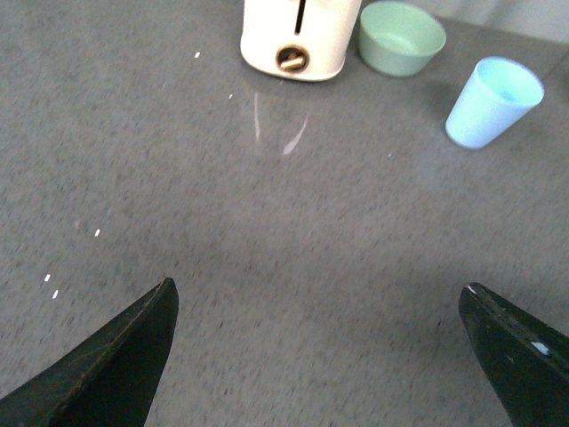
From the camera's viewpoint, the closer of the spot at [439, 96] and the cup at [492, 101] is the cup at [492, 101].
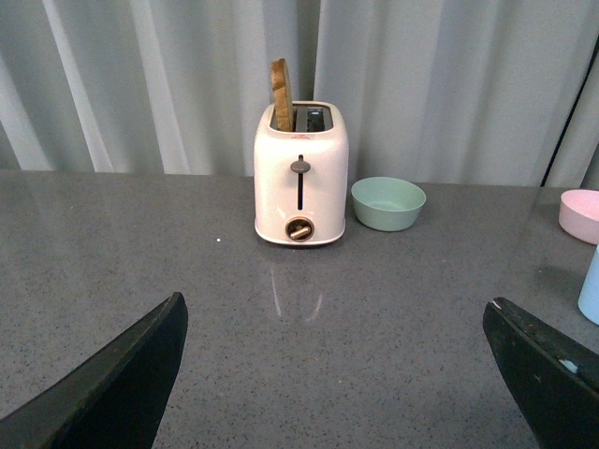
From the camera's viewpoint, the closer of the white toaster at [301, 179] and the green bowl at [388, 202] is the white toaster.
